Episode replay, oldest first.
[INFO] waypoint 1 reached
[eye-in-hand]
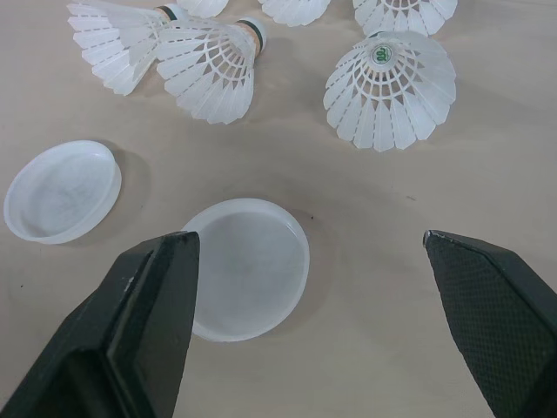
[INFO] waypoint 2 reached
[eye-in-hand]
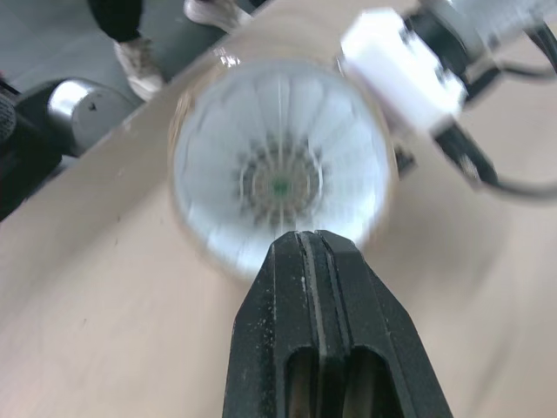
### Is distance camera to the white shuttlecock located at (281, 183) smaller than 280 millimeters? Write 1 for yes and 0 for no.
1

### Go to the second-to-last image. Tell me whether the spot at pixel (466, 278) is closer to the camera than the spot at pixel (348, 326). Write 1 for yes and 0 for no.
1

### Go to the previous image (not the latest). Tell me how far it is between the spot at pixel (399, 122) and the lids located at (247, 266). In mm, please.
108 millimeters

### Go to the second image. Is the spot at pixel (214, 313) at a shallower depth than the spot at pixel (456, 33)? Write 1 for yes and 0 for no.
0

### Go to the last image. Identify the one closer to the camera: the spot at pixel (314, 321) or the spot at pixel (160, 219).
the spot at pixel (314, 321)

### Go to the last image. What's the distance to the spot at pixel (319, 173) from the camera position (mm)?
158 millimeters

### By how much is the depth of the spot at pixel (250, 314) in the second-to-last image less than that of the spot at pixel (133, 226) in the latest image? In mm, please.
82 millimeters

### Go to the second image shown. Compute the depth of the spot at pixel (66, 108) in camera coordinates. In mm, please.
364 millimeters

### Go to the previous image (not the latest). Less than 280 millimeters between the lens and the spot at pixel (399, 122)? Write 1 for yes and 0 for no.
1

